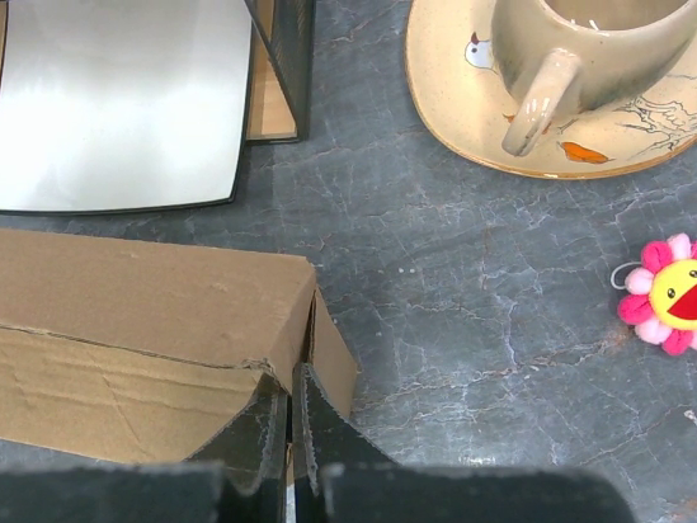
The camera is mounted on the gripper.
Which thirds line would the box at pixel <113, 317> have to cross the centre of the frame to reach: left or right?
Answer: right
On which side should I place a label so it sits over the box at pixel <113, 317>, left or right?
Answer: left
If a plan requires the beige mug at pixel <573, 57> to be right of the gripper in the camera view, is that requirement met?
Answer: yes
